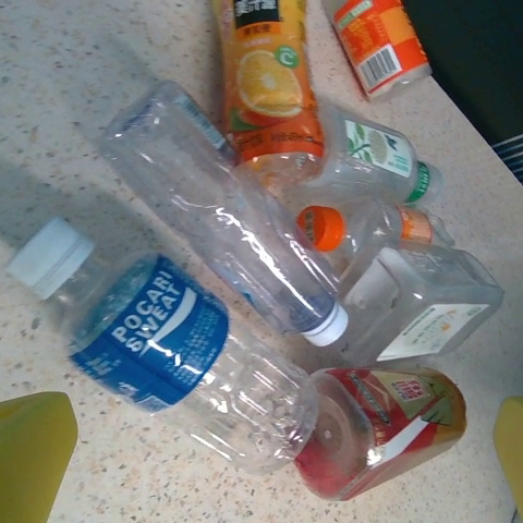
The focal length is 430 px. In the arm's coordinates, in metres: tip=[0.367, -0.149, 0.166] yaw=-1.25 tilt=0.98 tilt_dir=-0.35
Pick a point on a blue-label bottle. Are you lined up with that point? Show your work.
Blue-label bottle: pixel (153, 332)
Where the gripper would land if it went straight down: (99, 388)
Error right in the image ~ 0.012 m
Error up in the image ~ 0.022 m
Image right, in the arm's axes = (cos(yaw), sin(yaw)) = (cos(-1.25), sin(-1.25)) = (0.315, -0.949)
Image up, in the arm's axes = (-sin(yaw), cos(yaw)) = (0.949, 0.315)
Move = error right * image right + error up * image up = 0.012 * (0.315, -0.949) + 0.022 * (0.949, 0.315) = (0.025, -0.004) m
Goal = tip + move = (0.367, -0.149) + (0.025, -0.004) = (0.392, -0.153) m
Length of the move = sqrt(0.025**2 + (-0.004)**2) = 0.025 m
Lined up (within 0.02 m)? 0.025 >= 0.02, so no
